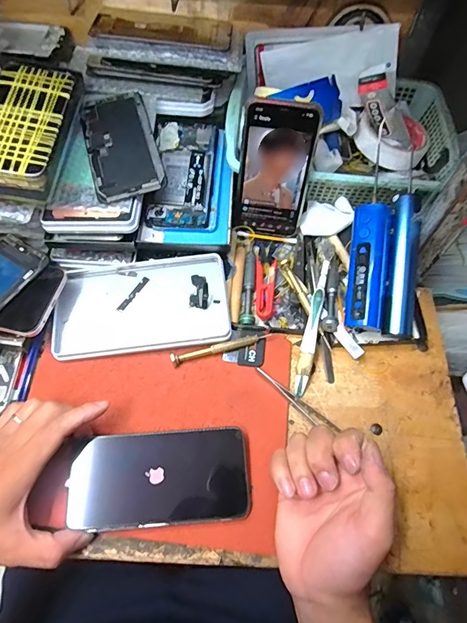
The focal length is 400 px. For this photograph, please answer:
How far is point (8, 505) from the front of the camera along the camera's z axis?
1.005ft

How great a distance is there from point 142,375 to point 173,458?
8.9 centimetres

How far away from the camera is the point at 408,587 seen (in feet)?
2.581

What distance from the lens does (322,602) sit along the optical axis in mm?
284

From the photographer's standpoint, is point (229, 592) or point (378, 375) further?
point (229, 592)

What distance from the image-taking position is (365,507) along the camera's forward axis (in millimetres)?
283

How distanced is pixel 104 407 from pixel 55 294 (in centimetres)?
13.7

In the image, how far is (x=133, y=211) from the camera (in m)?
0.412

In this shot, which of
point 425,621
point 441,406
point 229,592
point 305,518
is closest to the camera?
point 305,518

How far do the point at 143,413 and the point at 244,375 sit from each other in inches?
4.17

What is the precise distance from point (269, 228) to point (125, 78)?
9.89 inches

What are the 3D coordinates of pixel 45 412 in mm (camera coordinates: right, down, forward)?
(-162, 87, 342)

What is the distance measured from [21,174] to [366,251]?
34.3cm

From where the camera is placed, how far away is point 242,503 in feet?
1.127

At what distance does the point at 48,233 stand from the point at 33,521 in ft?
0.914

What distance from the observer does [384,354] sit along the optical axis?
42.5 centimetres

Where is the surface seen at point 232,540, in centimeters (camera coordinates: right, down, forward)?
(-0.1, 19.6, 34.0)

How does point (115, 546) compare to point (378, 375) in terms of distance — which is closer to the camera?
point (115, 546)

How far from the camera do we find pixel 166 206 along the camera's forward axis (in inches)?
17.70

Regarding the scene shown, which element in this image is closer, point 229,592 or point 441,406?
point 441,406

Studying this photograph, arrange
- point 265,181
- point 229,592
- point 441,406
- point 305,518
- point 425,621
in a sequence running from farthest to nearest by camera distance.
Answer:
point 425,621, point 229,592, point 265,181, point 441,406, point 305,518

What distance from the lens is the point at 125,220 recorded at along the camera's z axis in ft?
1.356

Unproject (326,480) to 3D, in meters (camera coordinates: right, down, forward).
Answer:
(0.073, 0.133, 0.314)
